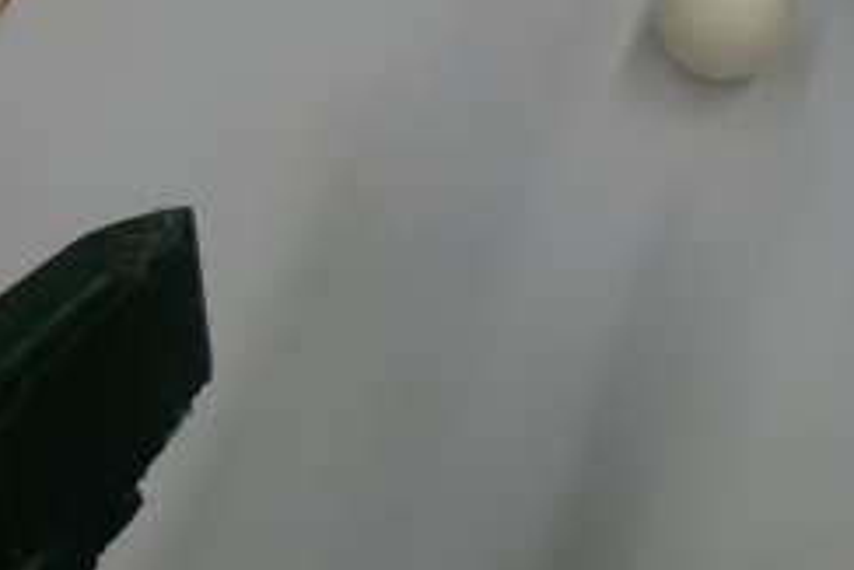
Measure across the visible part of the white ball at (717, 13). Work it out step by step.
Physical size ≈ 3.8 cm
Edge pixels: (659, 13), (792, 13)
Size in the image = 792 - 659 = 133 px
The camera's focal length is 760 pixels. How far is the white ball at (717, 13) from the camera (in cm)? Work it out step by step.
Distance = focal length · physical size / size in the image = 760 · 3.8 / 133 = 21.7 cm
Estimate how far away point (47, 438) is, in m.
0.062
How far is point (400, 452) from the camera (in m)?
0.224
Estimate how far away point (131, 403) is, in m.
0.072
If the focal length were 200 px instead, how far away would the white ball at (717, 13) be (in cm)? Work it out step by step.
Distance = focal length · physical size / size in the image = 200 · 3.8 / 133 = 5.7 cm
